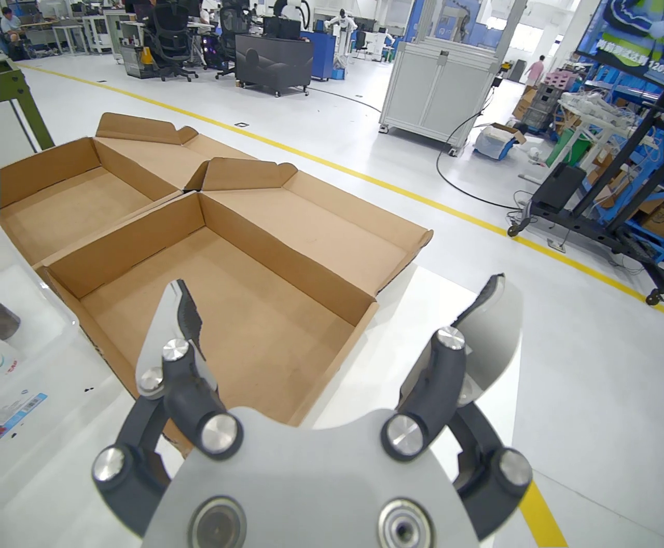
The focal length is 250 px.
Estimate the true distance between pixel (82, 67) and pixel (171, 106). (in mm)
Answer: approx. 2981 millimetres
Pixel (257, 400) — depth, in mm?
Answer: approx. 267 millimetres
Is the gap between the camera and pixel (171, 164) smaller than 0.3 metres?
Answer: no
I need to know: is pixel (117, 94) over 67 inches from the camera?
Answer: yes
